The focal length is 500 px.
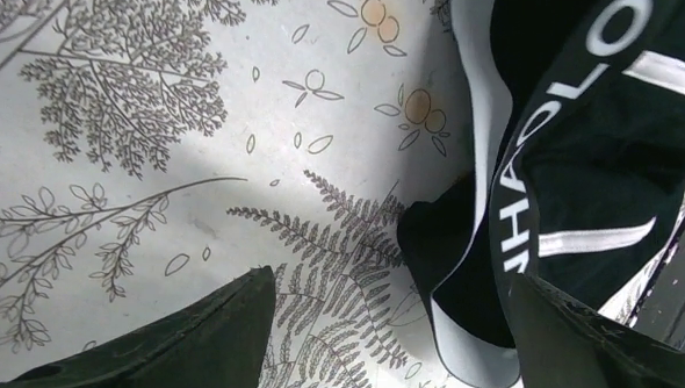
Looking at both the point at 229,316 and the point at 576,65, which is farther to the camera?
the point at 576,65

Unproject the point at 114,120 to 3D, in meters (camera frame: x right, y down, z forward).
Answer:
(-0.062, -0.020, 0.146)

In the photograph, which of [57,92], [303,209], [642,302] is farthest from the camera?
[642,302]

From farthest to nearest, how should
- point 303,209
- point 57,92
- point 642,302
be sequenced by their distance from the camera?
point 642,302
point 303,209
point 57,92

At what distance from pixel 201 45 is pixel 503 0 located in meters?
0.107

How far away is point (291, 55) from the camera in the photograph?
0.535 feet

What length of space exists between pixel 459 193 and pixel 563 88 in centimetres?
5.6

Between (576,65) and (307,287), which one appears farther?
(307,287)

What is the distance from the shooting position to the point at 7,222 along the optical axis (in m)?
0.139

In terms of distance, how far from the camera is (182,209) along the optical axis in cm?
15.7

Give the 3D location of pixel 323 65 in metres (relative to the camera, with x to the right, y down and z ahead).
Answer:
(-0.006, -0.042, 0.168)

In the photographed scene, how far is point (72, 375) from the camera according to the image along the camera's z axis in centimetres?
7.6

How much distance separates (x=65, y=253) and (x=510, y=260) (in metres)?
0.141

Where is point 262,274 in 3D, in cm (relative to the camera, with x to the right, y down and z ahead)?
(-2.2, 2.3, 14.4)

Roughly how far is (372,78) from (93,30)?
8.3 cm

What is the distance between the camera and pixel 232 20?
154mm

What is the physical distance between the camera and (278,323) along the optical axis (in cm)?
17.7

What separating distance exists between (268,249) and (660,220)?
171 mm

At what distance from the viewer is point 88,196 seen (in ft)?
0.480

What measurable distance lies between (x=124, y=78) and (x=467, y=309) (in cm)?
13.5

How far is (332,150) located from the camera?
0.175m

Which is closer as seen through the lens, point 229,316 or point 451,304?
point 229,316

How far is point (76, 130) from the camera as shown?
0.142 meters
